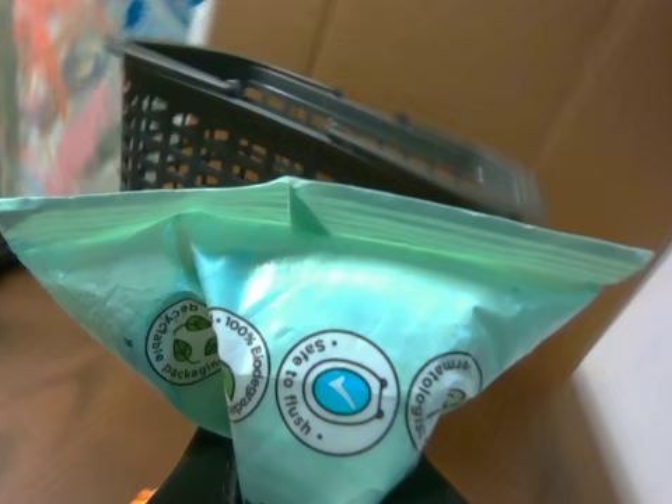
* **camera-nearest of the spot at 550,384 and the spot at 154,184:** the spot at 154,184
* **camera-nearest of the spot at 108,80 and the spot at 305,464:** the spot at 305,464
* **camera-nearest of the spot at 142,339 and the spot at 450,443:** the spot at 142,339
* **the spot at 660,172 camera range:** 0.67 metres
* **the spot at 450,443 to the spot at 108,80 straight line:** 0.92 metres
